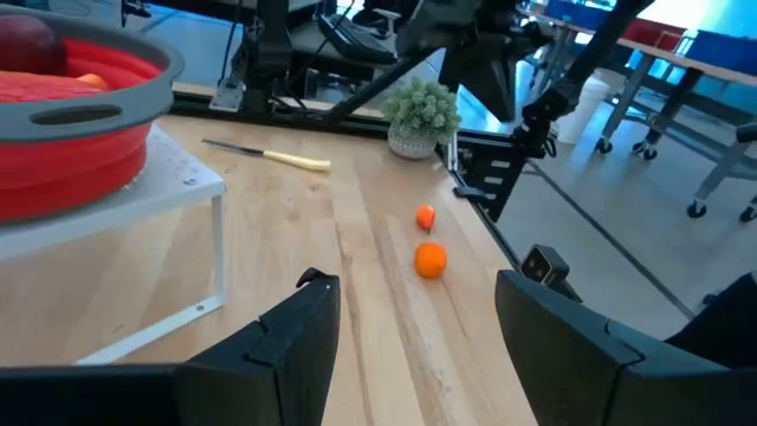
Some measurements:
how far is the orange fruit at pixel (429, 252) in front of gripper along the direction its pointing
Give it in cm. 31.6
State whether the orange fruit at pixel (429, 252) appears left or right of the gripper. right
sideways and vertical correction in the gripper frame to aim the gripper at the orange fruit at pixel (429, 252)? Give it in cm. 4.6 right; 13.9 down
